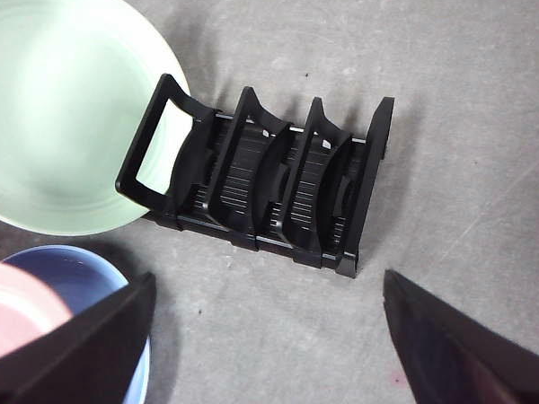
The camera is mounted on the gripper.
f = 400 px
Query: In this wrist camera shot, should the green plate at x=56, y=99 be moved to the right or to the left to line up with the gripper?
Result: right
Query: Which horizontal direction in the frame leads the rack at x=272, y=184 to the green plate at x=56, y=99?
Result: left
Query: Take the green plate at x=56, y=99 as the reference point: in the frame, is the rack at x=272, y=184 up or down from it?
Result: down
